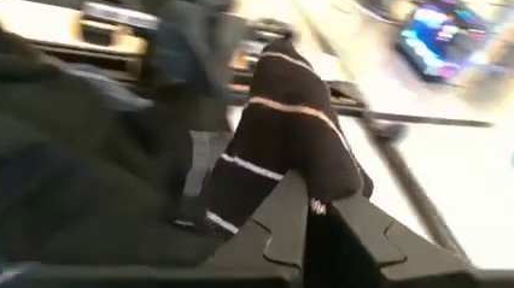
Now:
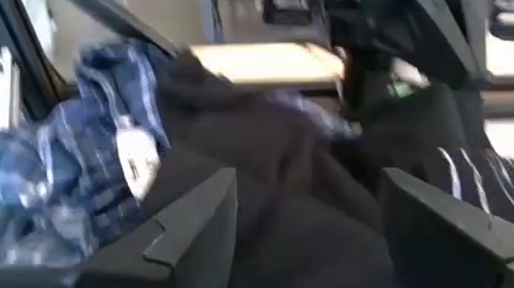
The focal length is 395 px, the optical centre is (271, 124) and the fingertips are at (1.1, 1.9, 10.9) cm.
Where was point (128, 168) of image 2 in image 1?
out of view
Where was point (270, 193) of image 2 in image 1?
[75, 157]
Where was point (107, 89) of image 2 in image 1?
out of view
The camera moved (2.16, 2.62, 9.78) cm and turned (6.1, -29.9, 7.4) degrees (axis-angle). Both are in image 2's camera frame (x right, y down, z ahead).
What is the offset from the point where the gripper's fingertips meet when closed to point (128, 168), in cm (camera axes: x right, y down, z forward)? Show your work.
In image 1: out of view, so can't triangulate
Depth ≈ 29.0 cm
Right of the camera = (x - centre x) × depth / focal length = (128 - 271) × 29.0 / 395 = -10.5 cm
Down from the camera = (y - centre y) × depth / focal length = (168 - 124) × 29.0 / 395 = 3.2 cm
From the fingertips = (right, down, depth) - fingertips = (-10.5, 3.2, 29.0) - (1.1, 1.9, 10.9) = (-11.6, 1.3, 18.1) cm
Between the fingers? no
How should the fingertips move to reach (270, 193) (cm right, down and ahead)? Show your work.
In image 1: (75, 157)
Lens distortion: small, but the point shifts too little to triangulate reliably
Depth ≈ 20.1 cm
Right of the camera = (x - centre x) × depth / focal length = (270 - 271) × 20.1 / 395 = -0.1 cm
Down from the camera = (y - centre y) × depth / focal length = (193 - 124) × 20.1 / 395 = 3.5 cm
From the fingertips = (right, down, depth) - fingertips = (-0.1, 3.5, 20.1) - (1.1, 1.9, 10.9) = (-1.2, 1.6, 9.2) cm
Between the fingers? no
